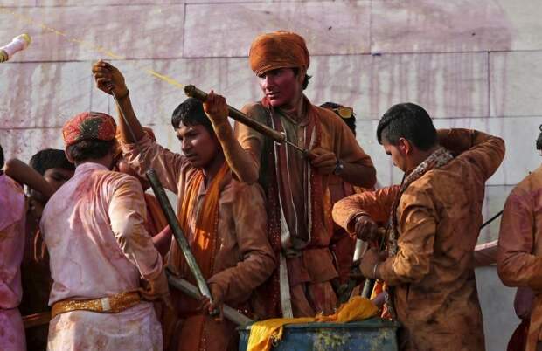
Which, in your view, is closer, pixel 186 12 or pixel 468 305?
pixel 468 305

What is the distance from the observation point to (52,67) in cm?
1595

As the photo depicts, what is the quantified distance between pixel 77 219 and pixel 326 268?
1488 mm

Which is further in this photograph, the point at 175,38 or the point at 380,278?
the point at 175,38

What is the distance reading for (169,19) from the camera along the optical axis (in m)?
15.9

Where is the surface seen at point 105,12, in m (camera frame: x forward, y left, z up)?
(16.06, 1.13, 1.11)

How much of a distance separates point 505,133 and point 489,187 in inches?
17.0

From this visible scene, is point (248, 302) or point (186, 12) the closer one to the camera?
point (248, 302)

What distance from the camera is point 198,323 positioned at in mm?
12153

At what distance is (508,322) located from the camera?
14242mm

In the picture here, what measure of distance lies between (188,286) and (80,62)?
429 centimetres

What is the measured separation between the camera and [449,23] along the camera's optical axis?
50.7 feet

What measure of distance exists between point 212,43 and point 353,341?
16.4 ft

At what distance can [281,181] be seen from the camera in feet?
41.7

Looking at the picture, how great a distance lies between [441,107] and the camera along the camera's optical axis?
49.9 ft

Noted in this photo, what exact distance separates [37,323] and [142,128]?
4.08 ft

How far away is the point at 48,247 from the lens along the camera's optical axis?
11959mm

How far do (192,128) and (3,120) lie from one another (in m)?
3.51

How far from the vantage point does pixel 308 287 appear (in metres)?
12.5

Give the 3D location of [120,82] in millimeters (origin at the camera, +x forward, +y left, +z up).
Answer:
(12450, 798, 493)

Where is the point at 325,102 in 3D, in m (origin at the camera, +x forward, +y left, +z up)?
(15.20, -0.35, 0.47)
